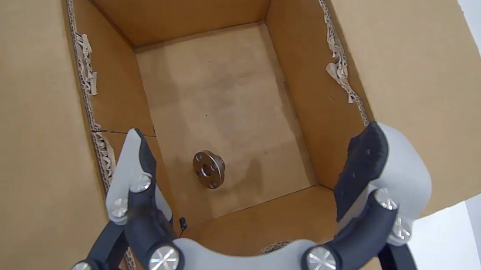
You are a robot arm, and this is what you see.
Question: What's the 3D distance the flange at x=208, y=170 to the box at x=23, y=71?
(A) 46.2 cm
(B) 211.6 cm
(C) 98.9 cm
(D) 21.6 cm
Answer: (D) 21.6 cm

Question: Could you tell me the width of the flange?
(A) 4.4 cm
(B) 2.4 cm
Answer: (A) 4.4 cm

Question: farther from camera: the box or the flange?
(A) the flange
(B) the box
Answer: (A) the flange

